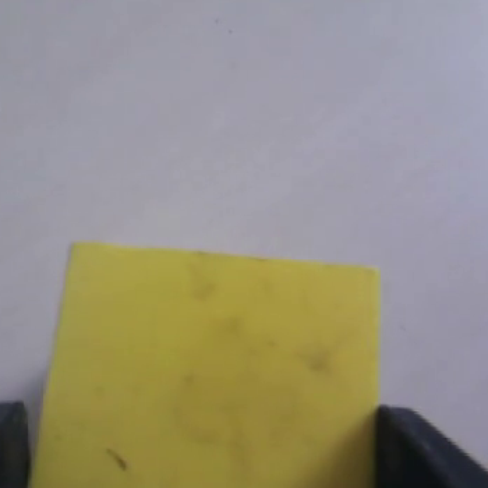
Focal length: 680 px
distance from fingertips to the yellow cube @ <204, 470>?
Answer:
0.6 cm.
